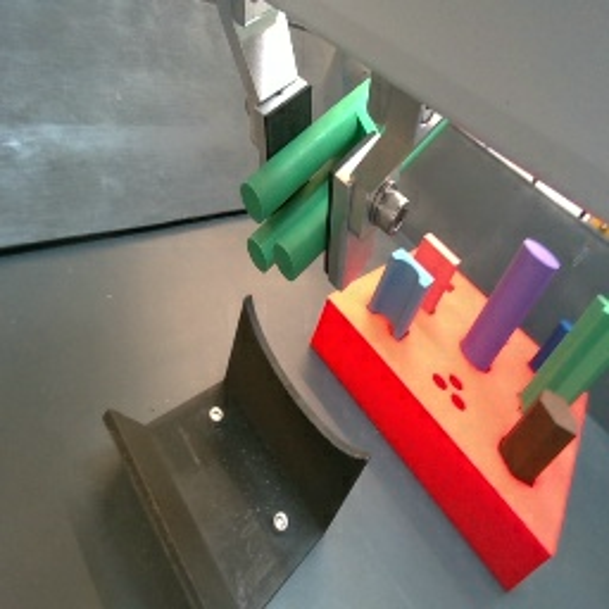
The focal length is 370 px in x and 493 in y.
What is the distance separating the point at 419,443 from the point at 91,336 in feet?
0.920

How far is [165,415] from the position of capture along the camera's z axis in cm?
27.0

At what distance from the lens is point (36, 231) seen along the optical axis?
32.2 cm

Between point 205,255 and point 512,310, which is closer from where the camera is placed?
point 512,310

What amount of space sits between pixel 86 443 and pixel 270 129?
0.210 meters

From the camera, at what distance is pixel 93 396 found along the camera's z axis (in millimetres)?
266

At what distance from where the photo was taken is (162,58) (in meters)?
0.419

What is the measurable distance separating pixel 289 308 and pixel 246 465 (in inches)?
6.43

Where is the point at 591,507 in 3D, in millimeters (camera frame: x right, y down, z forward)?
(309, 161, 388)

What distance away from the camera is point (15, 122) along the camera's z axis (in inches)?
12.53

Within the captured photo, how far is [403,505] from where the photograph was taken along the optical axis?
0.306m

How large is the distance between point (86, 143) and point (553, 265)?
1.430 ft

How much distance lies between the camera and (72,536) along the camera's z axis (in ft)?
0.695

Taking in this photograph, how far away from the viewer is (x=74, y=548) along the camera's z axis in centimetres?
20.9

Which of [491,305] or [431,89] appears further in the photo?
[491,305]

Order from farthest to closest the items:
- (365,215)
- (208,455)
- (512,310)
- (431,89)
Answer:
1. (512,310)
2. (208,455)
3. (365,215)
4. (431,89)

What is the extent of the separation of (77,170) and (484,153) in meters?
0.534

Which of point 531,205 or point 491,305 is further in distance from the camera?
point 531,205

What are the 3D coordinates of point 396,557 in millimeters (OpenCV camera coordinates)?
(74, 142, 276)

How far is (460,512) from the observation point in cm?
30.5

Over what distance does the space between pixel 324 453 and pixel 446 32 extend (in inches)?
8.25

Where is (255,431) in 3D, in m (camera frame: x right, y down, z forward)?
(-0.032, 0.074, 0.288)

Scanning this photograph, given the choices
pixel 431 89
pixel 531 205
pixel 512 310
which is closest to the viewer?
pixel 431 89
